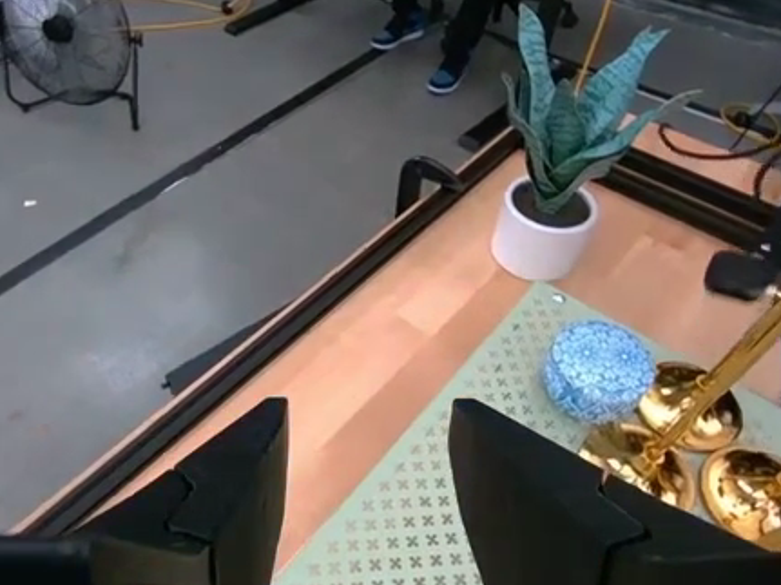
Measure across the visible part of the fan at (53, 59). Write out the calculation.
True size ≈ 48.4 cm
Edge pixels: (4, 59), (136, 59)
Apparent size = 136 - 4 = 132 px
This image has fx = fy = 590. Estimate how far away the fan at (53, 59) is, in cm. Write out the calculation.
Depth = focal length * true size / apparent size = 590 * 48.4 / 132 = 216.3 cm
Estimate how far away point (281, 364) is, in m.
0.584
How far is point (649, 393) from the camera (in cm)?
40.1
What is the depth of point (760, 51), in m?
2.679
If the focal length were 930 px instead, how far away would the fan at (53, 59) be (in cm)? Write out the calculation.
Depth = focal length * true size / apparent size = 930 * 48.4 / 132 = 341.0 cm
